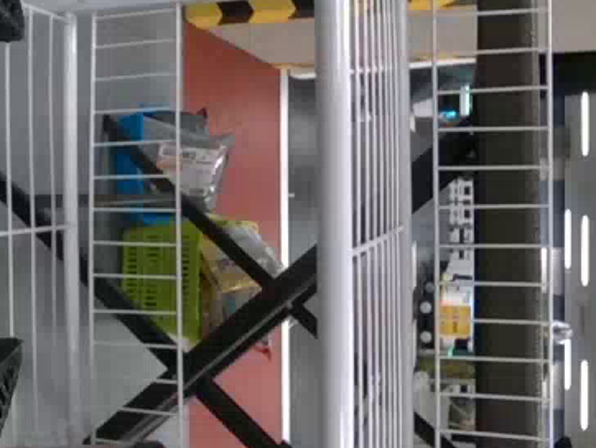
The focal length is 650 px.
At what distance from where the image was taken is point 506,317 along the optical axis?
0.481m

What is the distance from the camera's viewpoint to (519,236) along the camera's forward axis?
471mm

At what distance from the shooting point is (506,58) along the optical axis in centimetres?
46.6

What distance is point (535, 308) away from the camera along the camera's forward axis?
0.470 metres

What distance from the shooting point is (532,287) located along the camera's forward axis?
46.9 cm

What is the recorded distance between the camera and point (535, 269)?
46.6 centimetres
